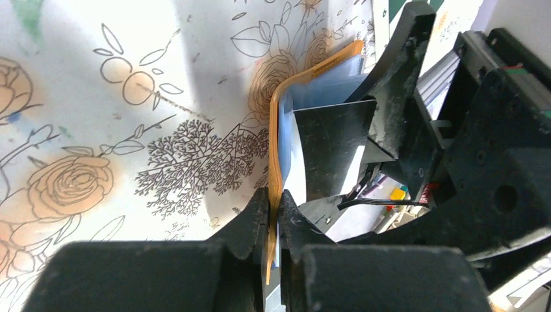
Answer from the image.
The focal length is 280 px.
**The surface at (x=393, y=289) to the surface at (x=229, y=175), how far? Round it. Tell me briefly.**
14 centimeters or so.

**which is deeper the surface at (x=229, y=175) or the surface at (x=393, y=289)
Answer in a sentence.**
The surface at (x=229, y=175) is farther.

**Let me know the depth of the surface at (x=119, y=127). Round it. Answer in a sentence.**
It's 10 centimeters away.

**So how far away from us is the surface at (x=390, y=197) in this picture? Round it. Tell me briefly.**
Close to 68 centimeters.

